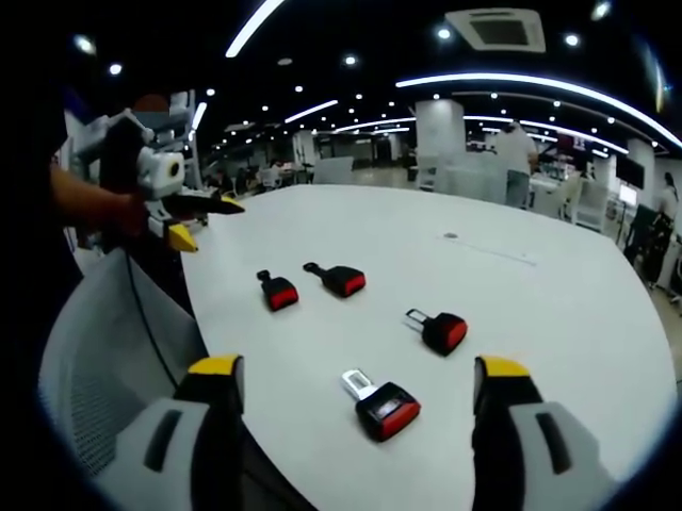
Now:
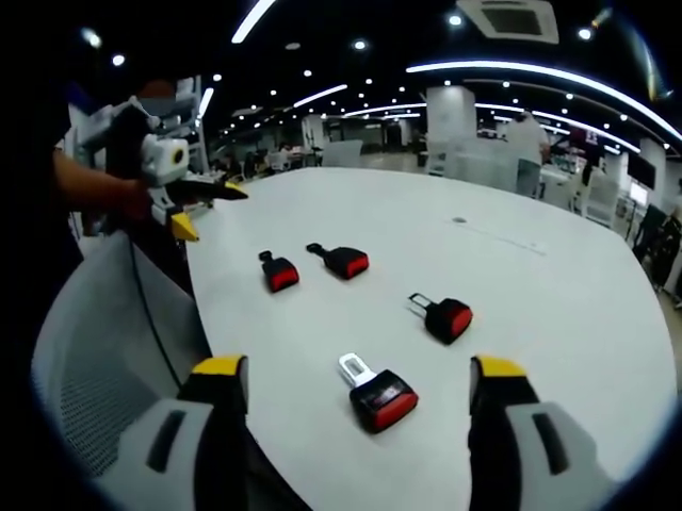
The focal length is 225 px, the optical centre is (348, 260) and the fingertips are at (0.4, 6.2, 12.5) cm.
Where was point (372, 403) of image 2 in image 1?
[378, 413]
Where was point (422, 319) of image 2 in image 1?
[419, 334]
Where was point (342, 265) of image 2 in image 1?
[340, 284]
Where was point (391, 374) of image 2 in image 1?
[394, 385]
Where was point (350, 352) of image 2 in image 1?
[353, 368]
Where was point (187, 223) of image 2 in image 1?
[185, 233]
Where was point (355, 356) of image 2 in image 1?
[358, 371]
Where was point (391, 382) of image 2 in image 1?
[394, 393]
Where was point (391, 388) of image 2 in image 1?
[395, 398]
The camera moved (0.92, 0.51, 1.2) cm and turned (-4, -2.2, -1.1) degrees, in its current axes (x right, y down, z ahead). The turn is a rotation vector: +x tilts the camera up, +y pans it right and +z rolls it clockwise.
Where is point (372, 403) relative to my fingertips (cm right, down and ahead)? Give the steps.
Match in image 1: (378, 413)
Lens distortion: too large to triangulate
Depth: about 15.9 cm
Right of the camera: about 2.0 cm
Down from the camera: about 11.9 cm
From the fingertips = (right, down, depth) - fingertips = (2.0, 11.9, 15.9) - (0.4, 6.2, 12.5) = (1.6, 5.7, 3.4) cm
Between the fingers? no
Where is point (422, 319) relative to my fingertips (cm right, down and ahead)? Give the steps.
Match in image 1: (419, 334)
Lens distortion: small
Without the rotation = (419, 334) rotated by (4, 2.2, 1.1) degrees = (426, 319)
Parallax in x = 426 - 422 = 4 px, too small to triangulate
Depth: about 27.4 cm
Right of the camera: about 9.5 cm
Down from the camera: about 7.7 cm
From the fingertips = (right, down, depth) - fingertips = (9.5, 7.7, 27.4) - (0.4, 6.2, 12.5) = (9.1, 1.5, 14.9) cm
Between the fingers? no
